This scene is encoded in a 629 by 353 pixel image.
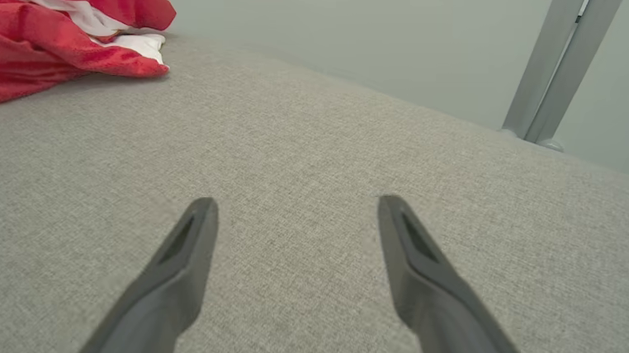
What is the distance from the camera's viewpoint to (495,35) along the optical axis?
1.802ft

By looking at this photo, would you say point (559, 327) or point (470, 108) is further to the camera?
point (470, 108)

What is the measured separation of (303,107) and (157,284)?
0.246 meters

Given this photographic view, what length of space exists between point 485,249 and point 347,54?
50.6 centimetres

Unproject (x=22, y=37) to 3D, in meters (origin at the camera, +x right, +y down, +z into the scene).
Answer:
(-0.199, -0.096, 0.260)

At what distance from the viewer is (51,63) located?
0.936 feet

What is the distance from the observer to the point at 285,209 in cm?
21.1

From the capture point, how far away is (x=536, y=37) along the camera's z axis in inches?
20.85

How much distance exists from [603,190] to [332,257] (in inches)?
7.60

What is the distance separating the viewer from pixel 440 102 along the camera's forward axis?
24.60 inches

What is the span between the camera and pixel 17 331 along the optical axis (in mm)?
145

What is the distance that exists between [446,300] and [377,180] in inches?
6.49

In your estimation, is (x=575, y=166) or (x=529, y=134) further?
(x=529, y=134)

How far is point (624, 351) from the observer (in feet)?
0.553

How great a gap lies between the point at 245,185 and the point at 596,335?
17.3 cm

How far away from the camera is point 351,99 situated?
1.102 feet

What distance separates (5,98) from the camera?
0.273 m

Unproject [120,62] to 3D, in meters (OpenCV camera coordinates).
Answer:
(-0.150, -0.089, 0.303)

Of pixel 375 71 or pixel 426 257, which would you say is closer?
pixel 426 257

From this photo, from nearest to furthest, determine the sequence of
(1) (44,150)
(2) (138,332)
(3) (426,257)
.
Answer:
(2) (138,332) < (3) (426,257) < (1) (44,150)

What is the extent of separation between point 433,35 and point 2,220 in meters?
0.555

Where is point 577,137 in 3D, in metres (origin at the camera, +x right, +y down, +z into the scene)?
(0.351, -0.053, 0.566)

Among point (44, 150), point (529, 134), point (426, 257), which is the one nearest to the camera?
point (426, 257)
